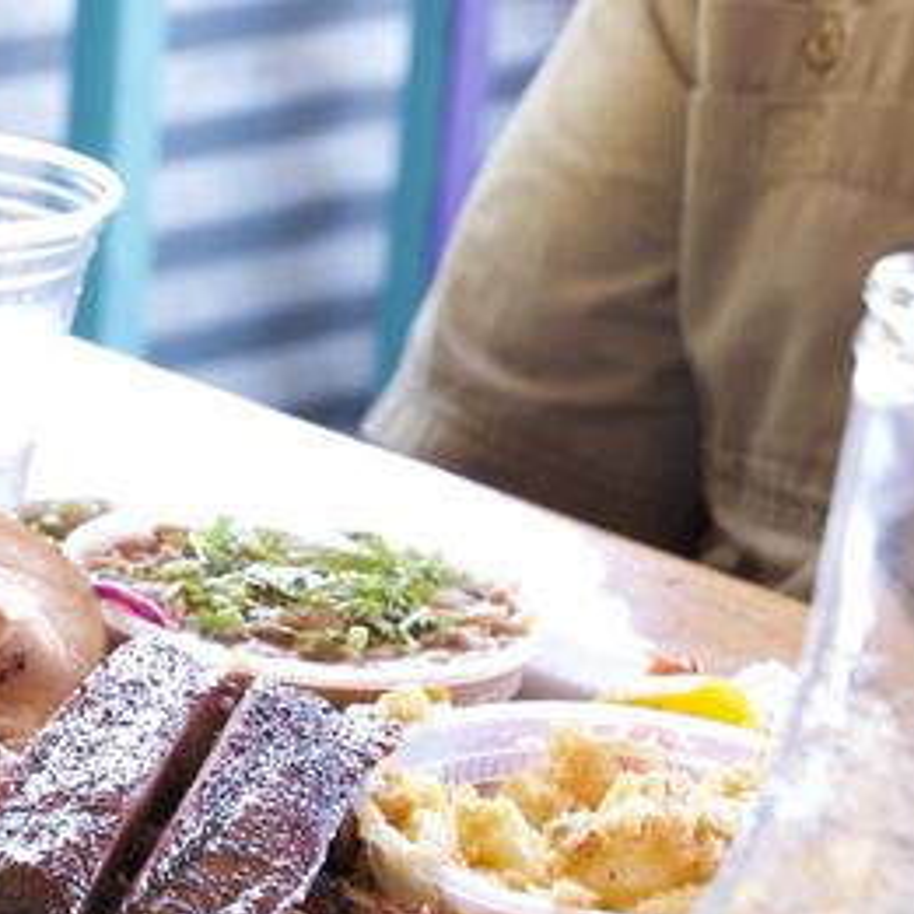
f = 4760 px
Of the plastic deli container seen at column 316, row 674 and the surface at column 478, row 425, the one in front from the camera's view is the plastic deli container seen at column 316, row 674.
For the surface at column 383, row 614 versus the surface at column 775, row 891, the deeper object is the surface at column 383, row 614.
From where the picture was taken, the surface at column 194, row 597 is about 1.26 meters away.
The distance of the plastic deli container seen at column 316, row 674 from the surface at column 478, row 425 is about 0.61 meters.
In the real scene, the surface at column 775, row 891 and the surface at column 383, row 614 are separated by 0.38 meters, point to point.
